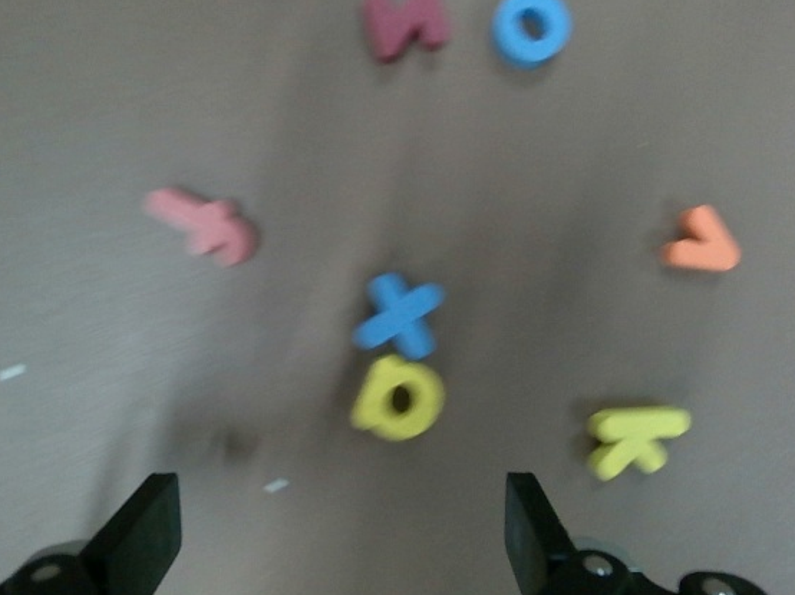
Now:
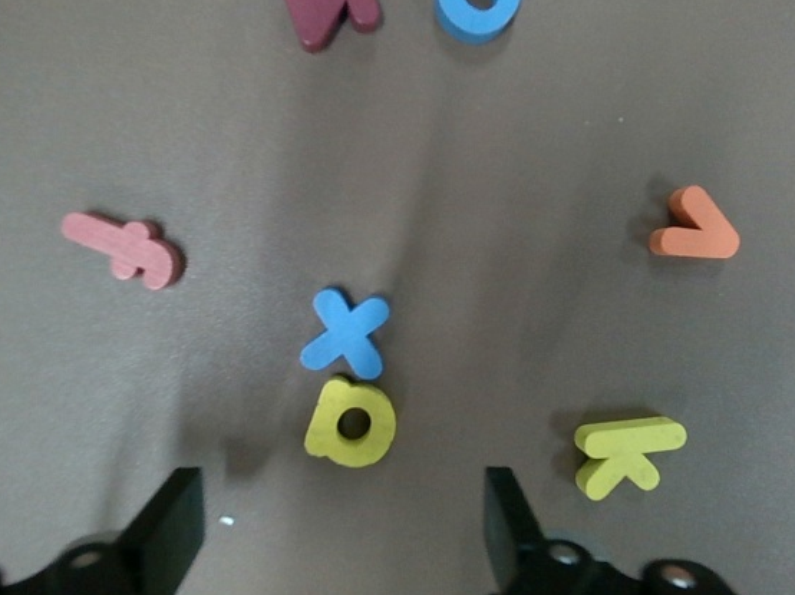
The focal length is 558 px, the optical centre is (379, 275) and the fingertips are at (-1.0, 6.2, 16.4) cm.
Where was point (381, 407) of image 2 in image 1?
[426, 385]
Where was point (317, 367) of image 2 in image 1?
[372, 345]
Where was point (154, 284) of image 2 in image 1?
[225, 261]
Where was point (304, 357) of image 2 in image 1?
[361, 335]
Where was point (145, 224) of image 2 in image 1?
[224, 205]
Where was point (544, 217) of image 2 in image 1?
[575, 224]
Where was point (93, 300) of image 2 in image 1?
[167, 272]
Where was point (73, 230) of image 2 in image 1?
[154, 207]
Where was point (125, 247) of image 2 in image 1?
[202, 226]
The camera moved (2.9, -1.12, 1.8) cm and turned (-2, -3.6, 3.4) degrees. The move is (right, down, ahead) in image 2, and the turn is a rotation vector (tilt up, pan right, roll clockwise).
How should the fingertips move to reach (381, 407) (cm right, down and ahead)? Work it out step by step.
In image 1: (426, 385)
Lens distortion: small
Corrected for the turn = (426, 385) rotated by (2, 3.6, -3.4) degrees = (467, 362)
Disparity in x = 467 - 381 = 86 px
Pixels from centre = 467 - 379 = 88 px
Depth = (focal length × move right - pixels from centre × move ahead) / disparity = (558 × 2.9 - 88 × 1.8) / 86 = (1618.2 - 158.4) / 86 = 1459.8 / 86 = 17.0 cm
Right of the camera = (x - centre x) × depth / focal length = (381 - 379) × 17.0 / 558 = 0.1 cm
Down from the camera = (y - centre y) × depth / focal length = (407 - 275) × 17.0 / 558 = 4.0 cm
Offset = (right, down, depth) - fingertips = (0.1, 4.0, 17.0) - (-1.0, 6.2, 16.4) = (1.1, -2.2, 0.6) cm
Between the fingers? no
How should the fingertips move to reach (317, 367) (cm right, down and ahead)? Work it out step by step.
In image 1: (372, 345)
Lens distortion: small
Corrected for the turn = (372, 345) rotated by (2, 3.6, -3.4) degrees = (411, 325)
Disparity in x = 411 - 317 = 94 px
Pixels from centre = 411 - 379 = 32 px
Depth = (focal length × move right - pixels from centre × move ahead) / disparity = (558 × 2.9 - 32 × 1.8) / 94 = (1618.2 - 57.6) / 94 = 1560.6 / 94 = 16.6 cm
Right of the camera = (x - centre x) × depth / focal length = (317 - 379) × 16.6 / 558 = -1.8 cm
Down from the camera = (y - centre y) × depth / focal length = (367 - 275) × 16.6 / 558 = 2.7 cm
Offset = (right, down, depth) - fingertips = (-1.8, 2.7, 16.6) - (-1.0, 6.2, 16.4) = (-0.8, -3.5, 0.2) cm
Between the fingers? no
